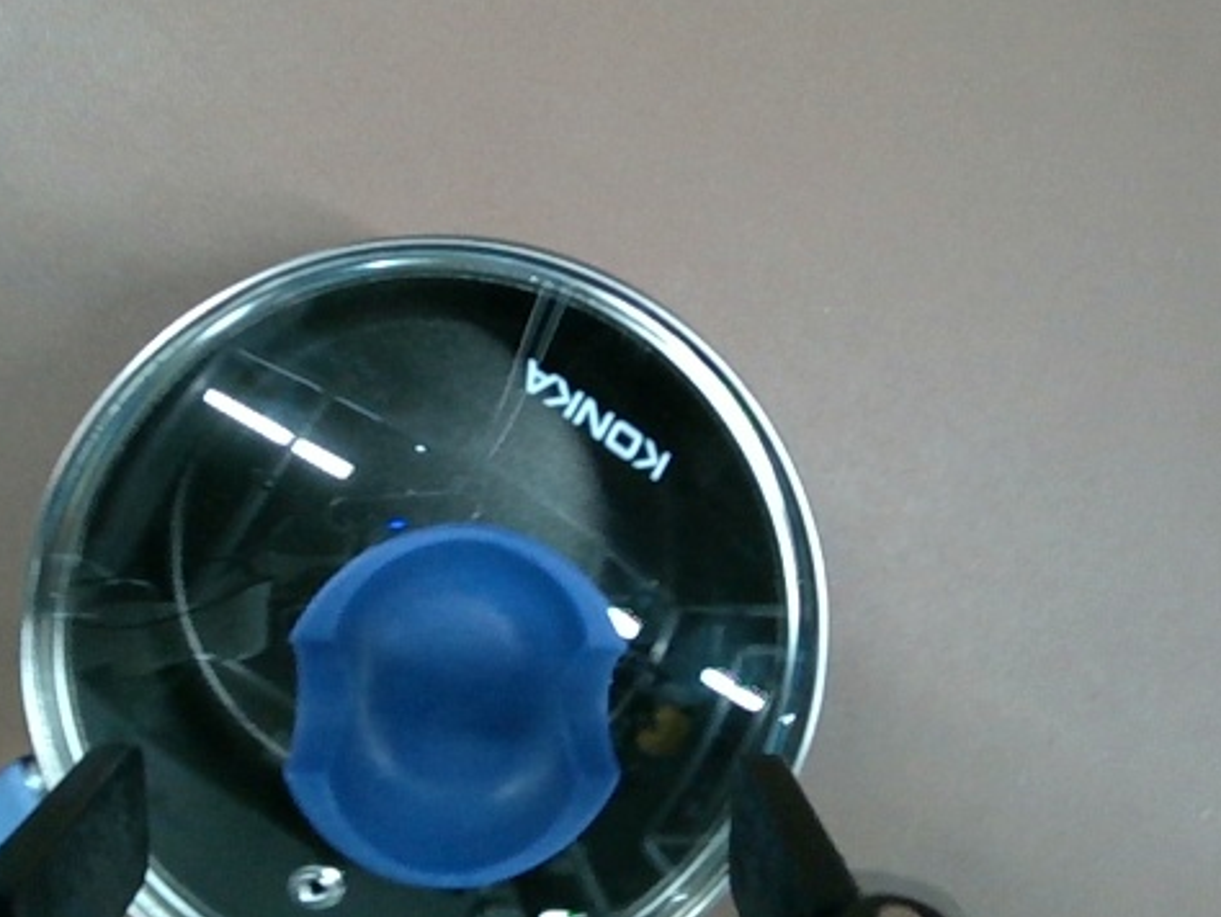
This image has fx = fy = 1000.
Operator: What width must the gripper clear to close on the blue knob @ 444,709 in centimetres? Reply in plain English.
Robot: Maybe 5.2 centimetres.
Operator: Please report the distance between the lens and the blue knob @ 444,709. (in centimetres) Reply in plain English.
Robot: 17.1 centimetres from the camera.
